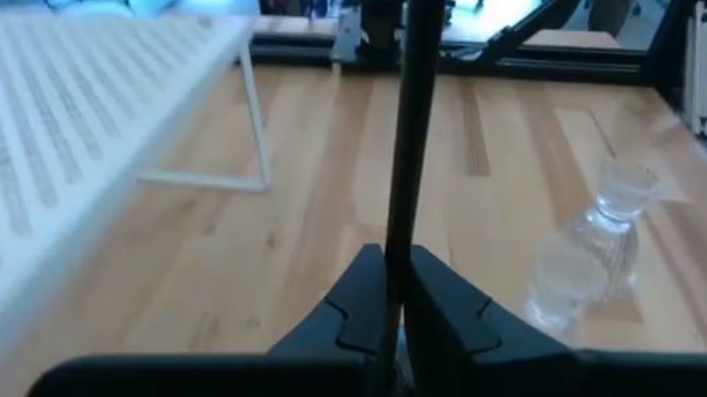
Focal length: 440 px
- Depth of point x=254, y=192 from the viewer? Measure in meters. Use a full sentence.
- Point x=254, y=192 sits 0.418 meters from the camera.
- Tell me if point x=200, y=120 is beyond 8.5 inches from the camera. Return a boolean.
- True
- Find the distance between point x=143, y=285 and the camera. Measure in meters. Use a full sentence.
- Relative to the camera, point x=143, y=285 sits at a depth of 0.335 meters.
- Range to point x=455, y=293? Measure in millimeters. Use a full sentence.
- Relative to the camera, point x=455, y=293 sits at a depth of 77 millimeters.
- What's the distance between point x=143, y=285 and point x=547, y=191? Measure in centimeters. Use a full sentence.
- The distance separating point x=143, y=285 and point x=547, y=191 is roughly 36.3 centimeters.
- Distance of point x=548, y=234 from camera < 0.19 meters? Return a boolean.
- False
